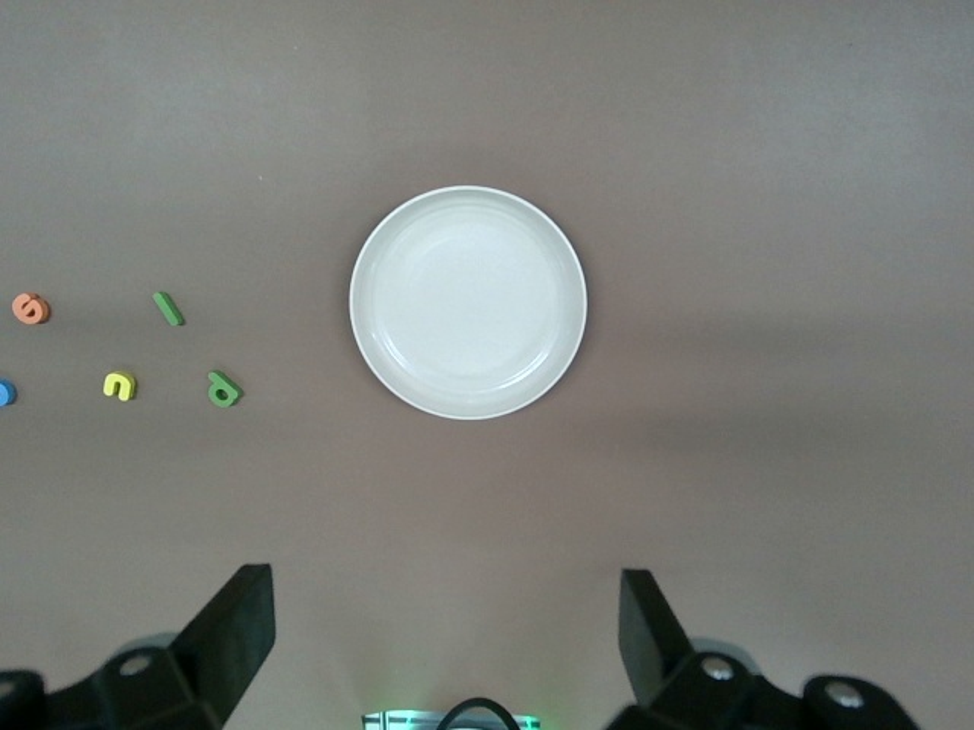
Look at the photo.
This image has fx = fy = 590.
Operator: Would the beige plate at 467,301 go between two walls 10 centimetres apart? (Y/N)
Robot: N
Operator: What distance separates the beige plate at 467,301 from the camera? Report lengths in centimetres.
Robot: ~51.5 centimetres
